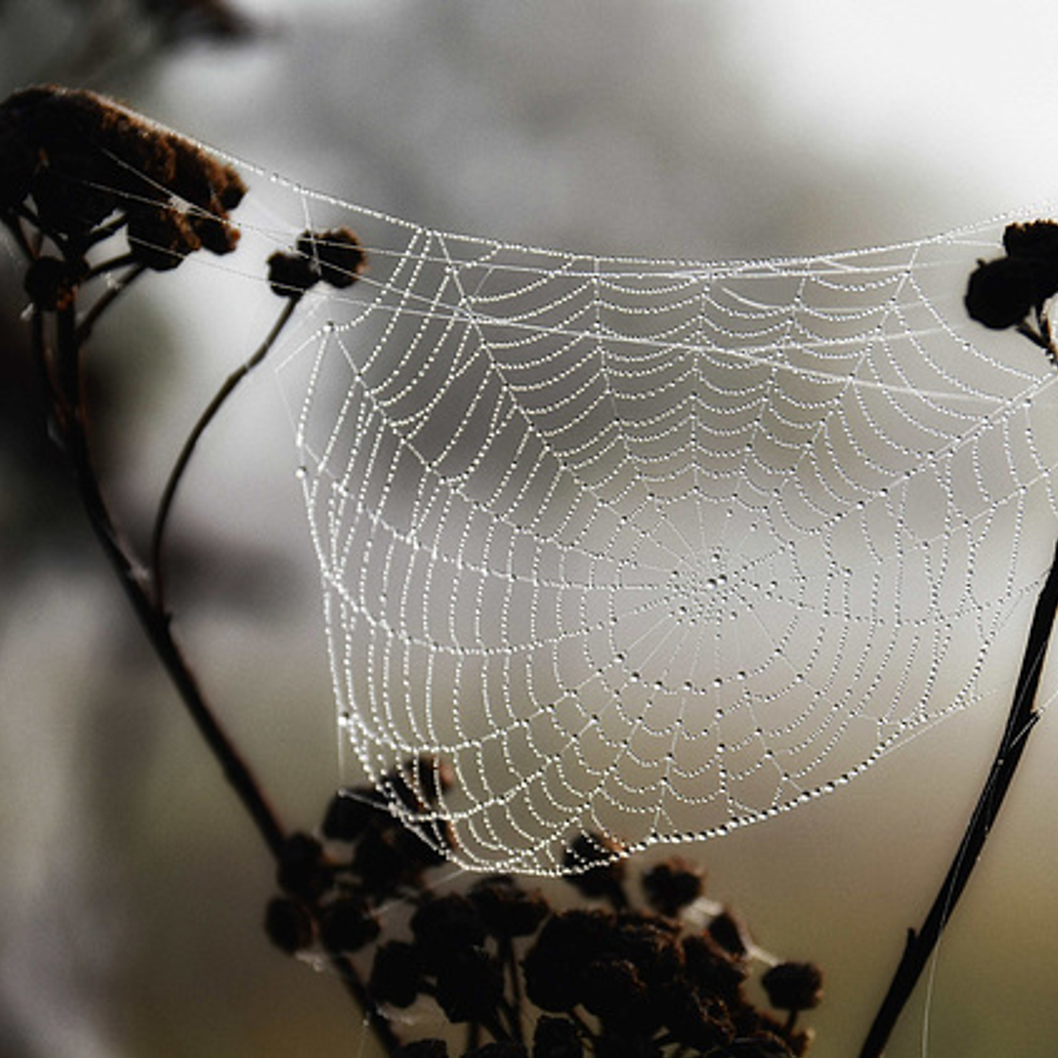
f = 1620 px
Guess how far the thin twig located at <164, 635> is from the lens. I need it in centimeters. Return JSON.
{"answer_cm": 21.4}
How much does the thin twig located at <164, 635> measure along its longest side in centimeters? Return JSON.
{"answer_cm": 10.5}
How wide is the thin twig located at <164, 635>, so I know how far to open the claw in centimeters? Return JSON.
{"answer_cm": 0.3}
